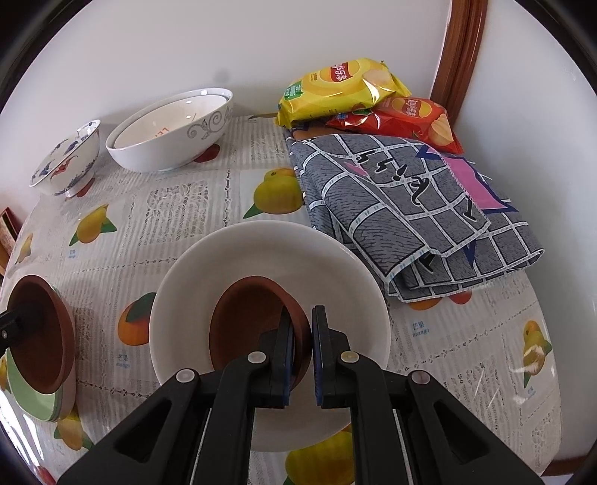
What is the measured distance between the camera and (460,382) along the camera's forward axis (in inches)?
5.25

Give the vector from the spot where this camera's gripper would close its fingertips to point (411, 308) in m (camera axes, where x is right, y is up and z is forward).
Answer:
(0.087, -0.008, 0.040)

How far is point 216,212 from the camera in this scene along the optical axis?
0.713 feet

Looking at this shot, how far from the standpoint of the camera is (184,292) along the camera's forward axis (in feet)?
0.377

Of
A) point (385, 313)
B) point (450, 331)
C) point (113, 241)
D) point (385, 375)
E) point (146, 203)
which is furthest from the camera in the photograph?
point (146, 203)

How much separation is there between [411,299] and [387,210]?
6.7 cm

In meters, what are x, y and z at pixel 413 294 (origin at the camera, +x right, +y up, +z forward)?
(0.082, -0.030, 0.156)

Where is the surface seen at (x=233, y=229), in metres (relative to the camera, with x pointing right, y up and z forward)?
(-0.041, 0.015, 0.129)

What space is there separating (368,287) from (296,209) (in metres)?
0.131

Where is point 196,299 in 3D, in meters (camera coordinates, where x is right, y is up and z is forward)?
(-0.062, -0.026, 0.121)

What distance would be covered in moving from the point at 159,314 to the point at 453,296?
0.738ft

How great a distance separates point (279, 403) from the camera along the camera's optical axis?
0.062 metres

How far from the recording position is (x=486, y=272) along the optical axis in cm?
17.0

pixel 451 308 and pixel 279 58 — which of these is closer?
pixel 451 308

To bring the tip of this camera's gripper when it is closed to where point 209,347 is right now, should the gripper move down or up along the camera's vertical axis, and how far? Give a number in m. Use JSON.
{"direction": "down", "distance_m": 0.018}

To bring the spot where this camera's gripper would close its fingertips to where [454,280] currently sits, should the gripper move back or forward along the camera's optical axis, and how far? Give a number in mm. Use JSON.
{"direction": "forward", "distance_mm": 35}

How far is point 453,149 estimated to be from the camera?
9.60 inches

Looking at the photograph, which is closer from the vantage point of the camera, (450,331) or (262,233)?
(262,233)

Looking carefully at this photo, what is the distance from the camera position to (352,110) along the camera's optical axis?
26.5cm

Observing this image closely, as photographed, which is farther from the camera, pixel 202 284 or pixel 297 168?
pixel 297 168

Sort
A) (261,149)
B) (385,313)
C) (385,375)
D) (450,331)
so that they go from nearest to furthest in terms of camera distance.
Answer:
(385,375) → (385,313) → (450,331) → (261,149)

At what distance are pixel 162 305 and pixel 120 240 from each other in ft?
0.529

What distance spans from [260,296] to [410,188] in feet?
0.590

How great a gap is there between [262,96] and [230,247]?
361mm

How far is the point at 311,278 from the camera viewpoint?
0.139 meters

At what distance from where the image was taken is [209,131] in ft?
0.742

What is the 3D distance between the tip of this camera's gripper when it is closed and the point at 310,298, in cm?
1.5
